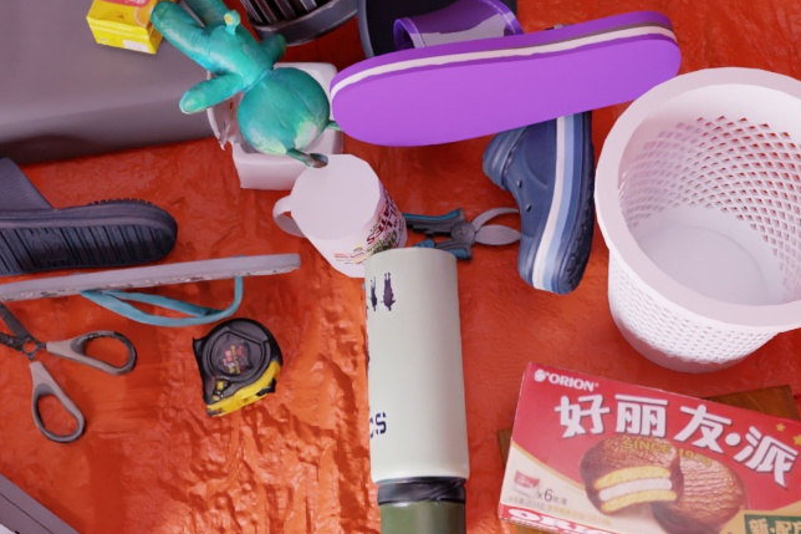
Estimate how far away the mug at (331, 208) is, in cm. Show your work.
Edge pixels: (305, 168), (398, 247)
True span parallel to the image plane ~ 10.2 cm
Span in the image = sqrt((398 - 305)**2 + (247 - 168)**2) = 122 px
Focal length ~ 1140 px
Depth = focal length * true span / span in the image = 1140 * 10.2 / 122 = 95.3 cm
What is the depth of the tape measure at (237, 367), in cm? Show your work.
Edge pixels: (231, 318), (249, 405)
True span parallel to the image plane ~ 7.3 cm
Span in the image = sqrt((249 - 231)**2 + (405 - 318)**2) = 89 px
Depth = focal length * true span / span in the image = 1140 * 7.3 / 89 = 93.5 cm
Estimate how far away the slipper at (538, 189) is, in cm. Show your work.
Edge pixels: (552, 119), (552, 293)
True span parallel to the image plane ~ 14.7 cm
Span in the image = 293 - 119 = 174 px
Depth = focal length * true span / span in the image = 1140 * 14.7 / 174 = 96.3 cm
